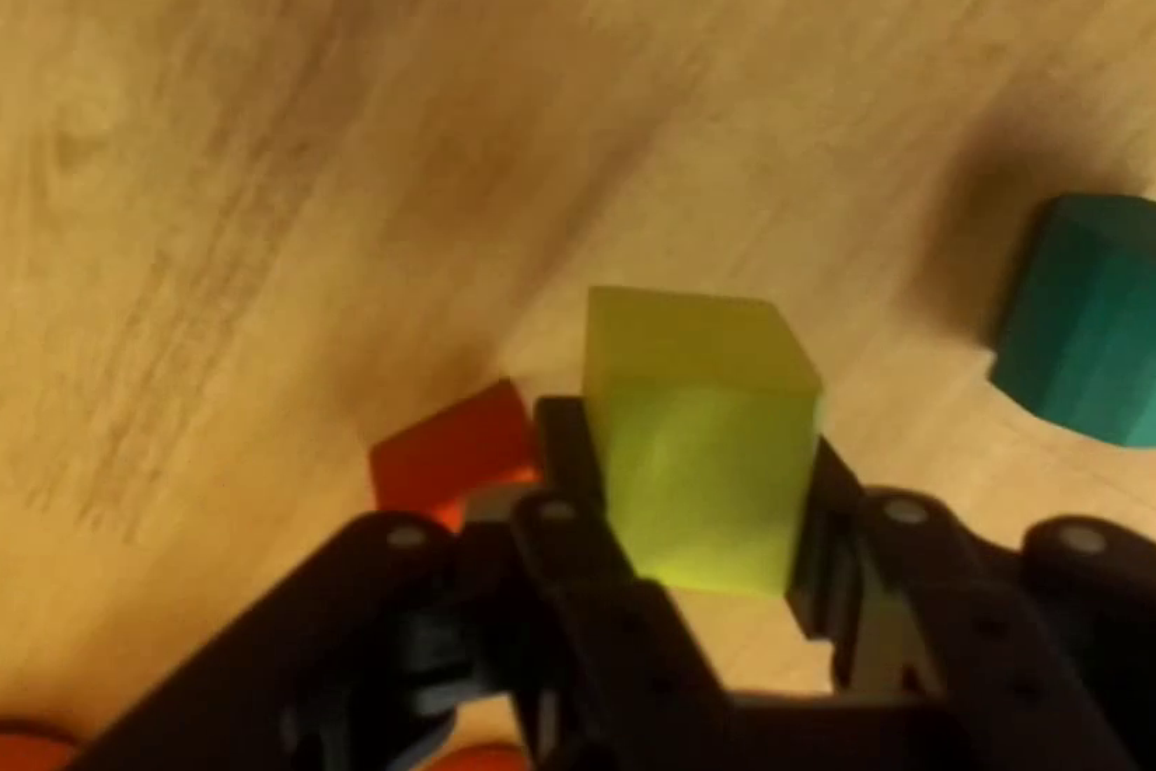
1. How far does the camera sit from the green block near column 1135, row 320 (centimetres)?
around 18.6 cm
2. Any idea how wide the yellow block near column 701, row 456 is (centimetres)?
around 3.1 cm
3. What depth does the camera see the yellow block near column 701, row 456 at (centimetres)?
around 13.9 cm
